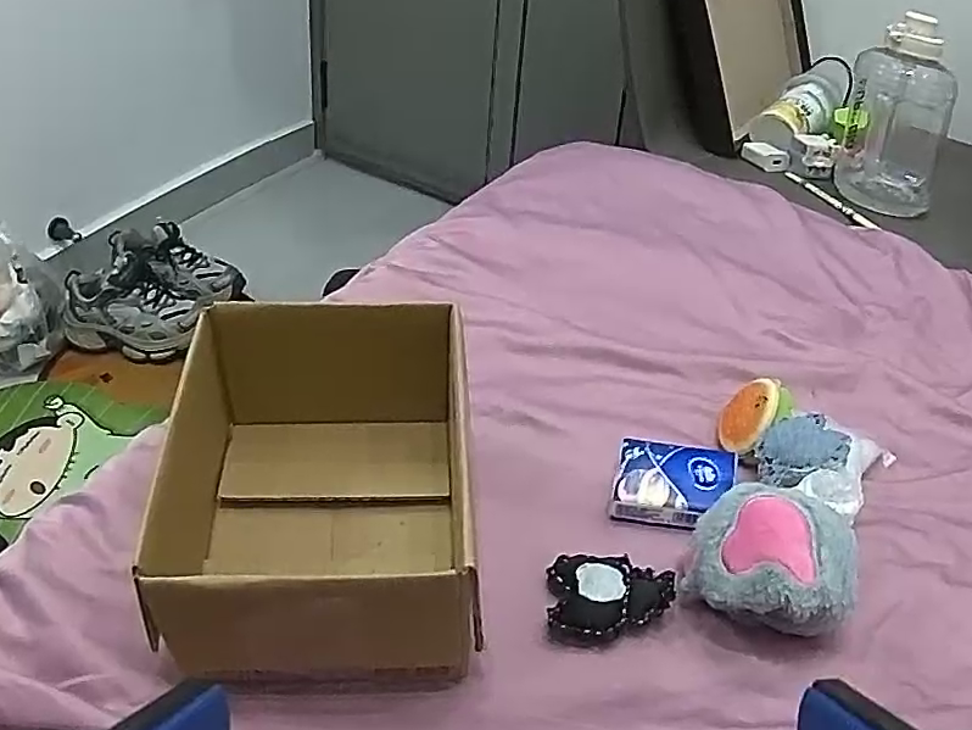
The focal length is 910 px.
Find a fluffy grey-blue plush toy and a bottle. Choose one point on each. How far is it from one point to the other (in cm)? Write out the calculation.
Fluffy grey-blue plush toy: pixel (772, 558), depth ≈ 41.9 cm
Bottle: pixel (901, 90), depth ≈ 81.3 cm
Gap across the image ≈ 51.1 cm
Depth gap = 81.3 - 41.9 = 39.4 cm
Distance = √(gap across the image² + depth gap²) = √(51.1² + 39.4²) = 64.5 cm
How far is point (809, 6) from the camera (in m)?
1.11
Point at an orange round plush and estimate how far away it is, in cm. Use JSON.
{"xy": [759, 403], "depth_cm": 55.1}
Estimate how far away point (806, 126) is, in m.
0.97
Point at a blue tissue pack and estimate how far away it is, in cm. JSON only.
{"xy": [664, 486], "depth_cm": 51.3}
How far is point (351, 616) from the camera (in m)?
0.38
